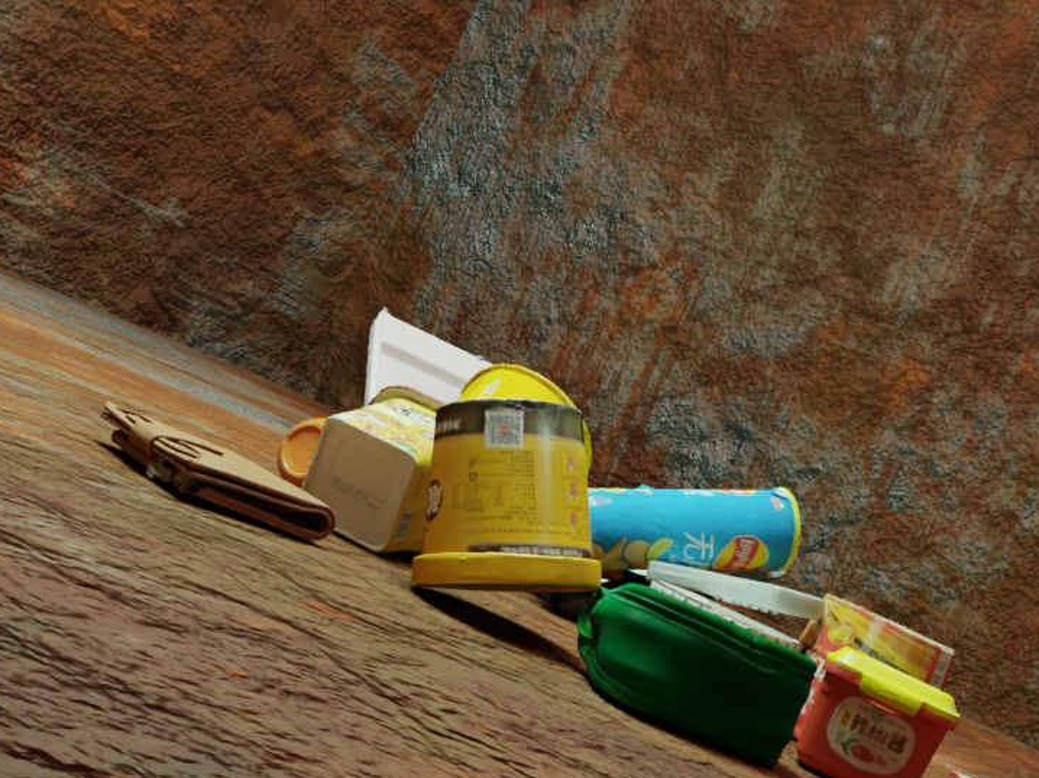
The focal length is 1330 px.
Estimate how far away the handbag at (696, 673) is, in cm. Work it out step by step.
Endpoints: (577, 618), (797, 717)
Physical size ≈ 14.3 cm
Size in pixels = √((797 - 577)² + (717 - 618)²) = 241 px
Depth = focal length · physical size / size in pixels = 1330 · 14.3 / 241 = 78.9 cm
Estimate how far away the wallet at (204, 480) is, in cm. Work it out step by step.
Endpoints: (112, 434), (335, 525)
Physical size ≈ 14.8 cm
Size in pixels = √((335 - 112)² + (525 - 434)²) = 241 px
Depth = focal length · physical size / size in pixels = 1330 · 14.8 / 241 = 81.7 cm
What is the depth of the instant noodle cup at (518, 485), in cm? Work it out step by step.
Endpoints: (507, 399), (507, 591)
Physical size ≈ 12.1 cm
Size in pixels = 591 - 399 = 192 px
Depth = focal length · physical size / size in pixels = 1330 · 12.1 / 192 = 83.8 cm
